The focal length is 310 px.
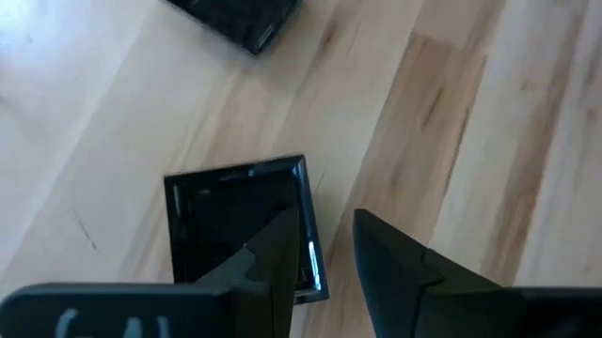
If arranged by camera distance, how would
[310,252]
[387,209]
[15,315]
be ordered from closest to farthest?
[15,315] < [310,252] < [387,209]

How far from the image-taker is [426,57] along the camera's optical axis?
0.536ft

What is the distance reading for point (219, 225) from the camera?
0.134 m

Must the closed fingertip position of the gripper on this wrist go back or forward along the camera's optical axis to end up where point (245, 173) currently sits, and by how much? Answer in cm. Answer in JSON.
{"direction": "forward", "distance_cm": 2.5}

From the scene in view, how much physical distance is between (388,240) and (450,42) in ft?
0.449

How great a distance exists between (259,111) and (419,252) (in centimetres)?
10.8

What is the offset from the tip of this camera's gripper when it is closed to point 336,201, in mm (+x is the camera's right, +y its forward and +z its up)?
(6, 38, 5)

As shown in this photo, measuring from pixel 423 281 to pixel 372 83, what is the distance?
12.1 cm

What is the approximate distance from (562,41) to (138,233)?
0.245 m

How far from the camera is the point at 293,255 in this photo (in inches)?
3.44

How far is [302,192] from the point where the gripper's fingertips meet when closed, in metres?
0.027

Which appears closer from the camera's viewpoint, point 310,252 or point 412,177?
point 310,252

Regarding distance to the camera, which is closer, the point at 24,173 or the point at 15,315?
the point at 15,315

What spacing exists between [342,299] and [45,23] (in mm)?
208

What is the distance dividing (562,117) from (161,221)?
8.31 inches

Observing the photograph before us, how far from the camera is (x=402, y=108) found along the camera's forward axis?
15.8 centimetres

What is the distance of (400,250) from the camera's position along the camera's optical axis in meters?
0.074

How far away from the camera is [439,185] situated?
151mm

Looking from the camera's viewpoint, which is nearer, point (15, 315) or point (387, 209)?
point (15, 315)

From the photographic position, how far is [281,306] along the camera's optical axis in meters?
0.070

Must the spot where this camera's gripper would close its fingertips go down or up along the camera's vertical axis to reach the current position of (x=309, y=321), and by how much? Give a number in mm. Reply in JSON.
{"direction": "down", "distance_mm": 49}

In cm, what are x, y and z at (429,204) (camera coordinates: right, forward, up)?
(6.2, 14.9, -1.6)

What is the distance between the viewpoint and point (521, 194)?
15.1cm

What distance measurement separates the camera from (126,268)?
0.139 meters

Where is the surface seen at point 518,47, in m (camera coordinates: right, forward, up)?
(0.119, 0.166, 0.069)

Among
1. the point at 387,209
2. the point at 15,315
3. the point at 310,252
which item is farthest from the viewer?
the point at 387,209

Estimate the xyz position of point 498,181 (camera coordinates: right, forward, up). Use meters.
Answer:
(0.098, 0.152, -0.005)
